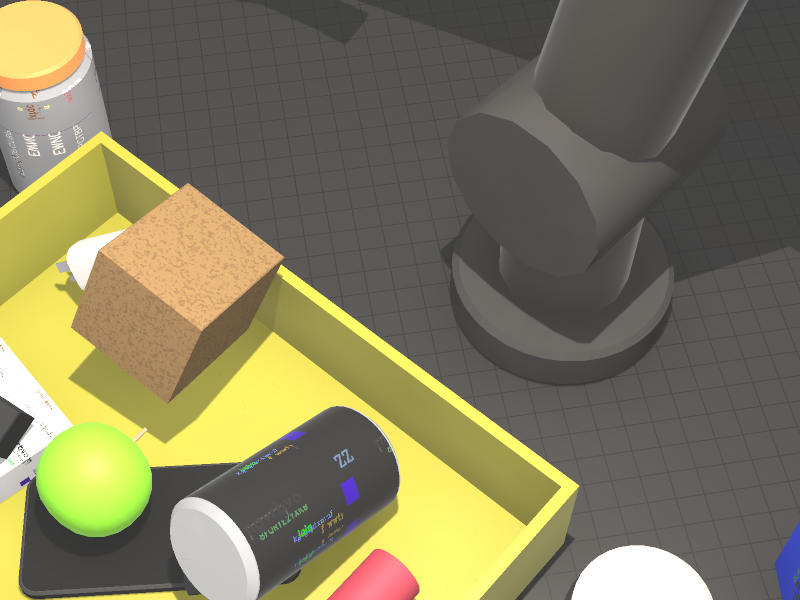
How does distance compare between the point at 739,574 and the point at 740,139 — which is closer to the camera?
the point at 739,574

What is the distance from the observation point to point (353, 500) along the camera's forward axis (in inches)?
29.98

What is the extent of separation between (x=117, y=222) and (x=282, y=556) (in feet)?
1.026

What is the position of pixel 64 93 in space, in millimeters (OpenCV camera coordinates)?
(-207, -128, 864)

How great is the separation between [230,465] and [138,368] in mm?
86

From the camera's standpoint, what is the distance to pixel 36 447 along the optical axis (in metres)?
0.814

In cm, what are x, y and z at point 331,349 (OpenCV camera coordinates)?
(-4.2, 3.0, 84.8)

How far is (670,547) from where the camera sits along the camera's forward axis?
81.8cm

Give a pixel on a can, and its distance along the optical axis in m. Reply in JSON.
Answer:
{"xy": [284, 505], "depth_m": 0.730}

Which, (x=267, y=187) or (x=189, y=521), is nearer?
(x=189, y=521)

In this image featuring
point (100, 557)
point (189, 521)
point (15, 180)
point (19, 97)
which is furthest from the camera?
point (15, 180)

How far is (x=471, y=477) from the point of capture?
829 mm

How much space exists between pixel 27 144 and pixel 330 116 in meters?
0.220

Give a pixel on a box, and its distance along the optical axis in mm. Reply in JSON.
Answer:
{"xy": [175, 291], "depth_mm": 757}

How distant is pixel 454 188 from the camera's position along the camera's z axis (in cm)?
96.6

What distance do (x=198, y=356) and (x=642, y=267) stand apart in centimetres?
29.2

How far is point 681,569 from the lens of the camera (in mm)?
664

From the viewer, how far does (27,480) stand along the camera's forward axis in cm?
82.6

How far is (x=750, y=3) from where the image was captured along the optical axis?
107.3 centimetres
